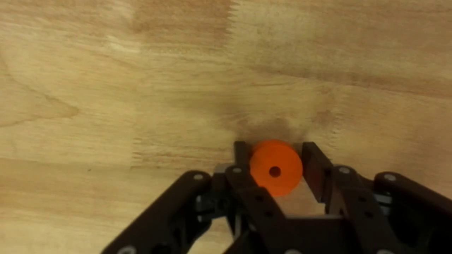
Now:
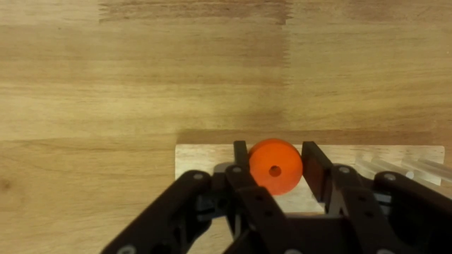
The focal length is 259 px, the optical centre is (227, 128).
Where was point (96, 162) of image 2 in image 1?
out of view
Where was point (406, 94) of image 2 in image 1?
out of view
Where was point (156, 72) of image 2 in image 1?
hidden
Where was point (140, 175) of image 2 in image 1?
out of view
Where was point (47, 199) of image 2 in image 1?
out of view
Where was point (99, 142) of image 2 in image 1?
out of view
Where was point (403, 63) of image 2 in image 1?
hidden
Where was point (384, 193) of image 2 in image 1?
on the gripper
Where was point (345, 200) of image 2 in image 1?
on the gripper
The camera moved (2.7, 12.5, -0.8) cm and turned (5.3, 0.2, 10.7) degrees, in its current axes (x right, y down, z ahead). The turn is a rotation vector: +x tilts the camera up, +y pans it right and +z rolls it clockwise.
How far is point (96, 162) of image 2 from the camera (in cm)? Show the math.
In image 1: out of view, so can't triangulate
Depth ≈ 18.8 cm
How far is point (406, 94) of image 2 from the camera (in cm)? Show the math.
In image 1: out of view, so can't triangulate
Depth ≈ 21.0 cm
